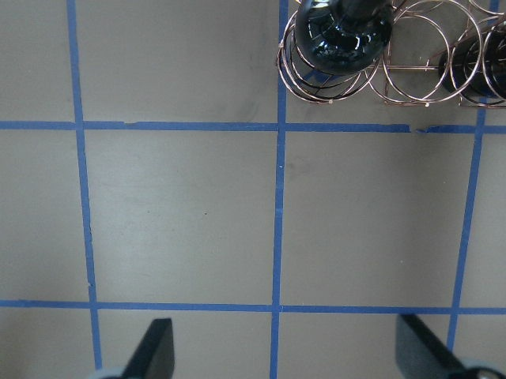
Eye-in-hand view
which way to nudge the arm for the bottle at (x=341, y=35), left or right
right
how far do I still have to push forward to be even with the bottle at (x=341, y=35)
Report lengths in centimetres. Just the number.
10.4
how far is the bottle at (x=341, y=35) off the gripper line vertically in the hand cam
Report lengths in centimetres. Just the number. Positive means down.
-15.6
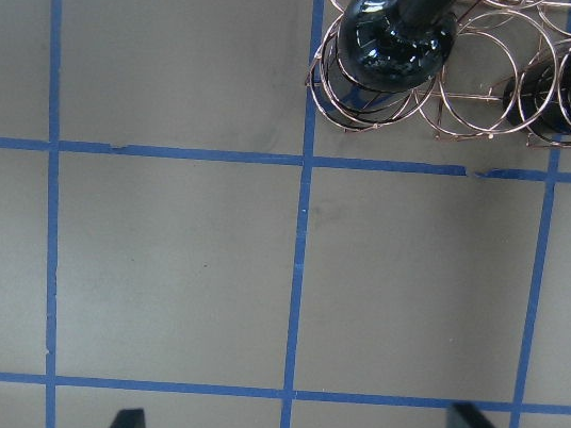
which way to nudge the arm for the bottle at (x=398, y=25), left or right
right
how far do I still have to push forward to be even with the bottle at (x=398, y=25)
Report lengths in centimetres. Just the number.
13.0
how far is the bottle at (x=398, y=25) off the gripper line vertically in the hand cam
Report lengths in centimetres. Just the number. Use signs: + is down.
-16.5
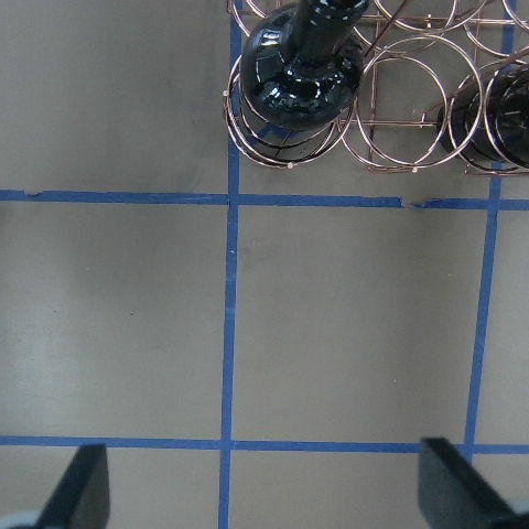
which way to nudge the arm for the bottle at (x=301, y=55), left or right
right
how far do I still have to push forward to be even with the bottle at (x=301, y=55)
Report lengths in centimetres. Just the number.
10.8
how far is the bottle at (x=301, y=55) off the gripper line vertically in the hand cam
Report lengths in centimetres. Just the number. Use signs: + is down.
-15.4
